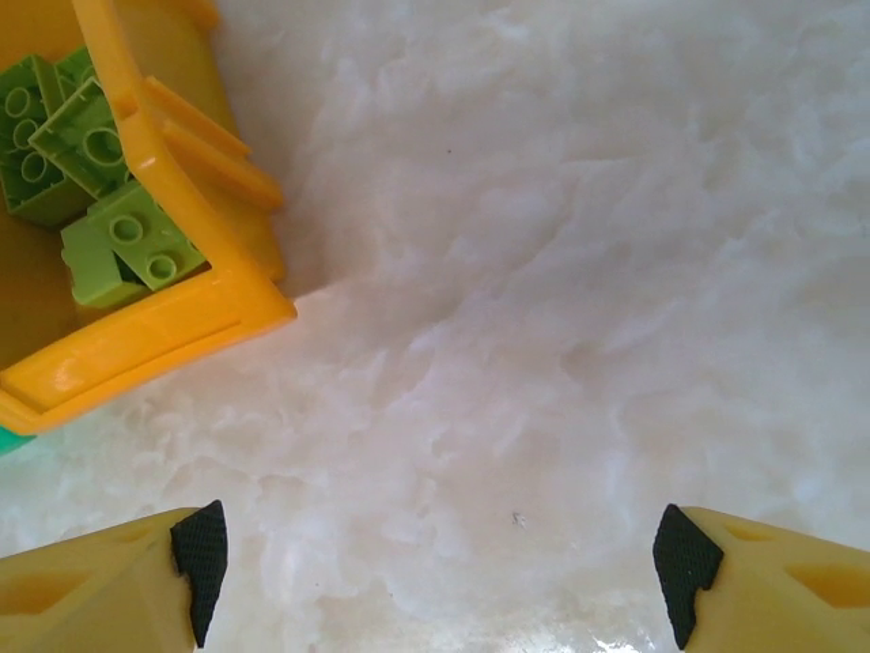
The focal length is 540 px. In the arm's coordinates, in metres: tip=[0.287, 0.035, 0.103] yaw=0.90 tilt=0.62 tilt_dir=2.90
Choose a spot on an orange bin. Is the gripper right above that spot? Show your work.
Orange bin: pixel (71, 357)
Where the gripper would land: (516, 463)
Error right in the picture ≈ -0.147 m
Error up in the picture ≈ 0.037 m
Picture right, in the arm's axes = (cos(yaw), sin(yaw)) = (cos(0.90), sin(0.90)) = (0.622, 0.783)
Picture up, in the arm's axes = (-sin(yaw), cos(yaw)) = (-0.783, 0.622)
Move = error right × picture right + error up × picture up = -0.147 × (0.622, 0.783) + 0.037 × (-0.783, 0.622) = (-0.120, -0.092) m
New position = tip + move = (0.287, 0.035) + (-0.120, -0.092) = (0.167, -0.057) m
Distance to move = √((-0.120)² + (-0.092)²) = 0.151 m
Lined up (within 0.02 m)? 0.151 ≥ 0.02, so no
